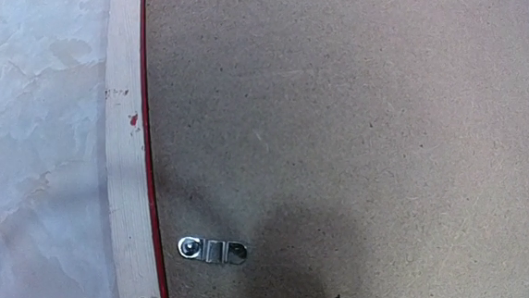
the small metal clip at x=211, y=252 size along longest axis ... 24 mm
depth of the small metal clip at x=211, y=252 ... 110 mm
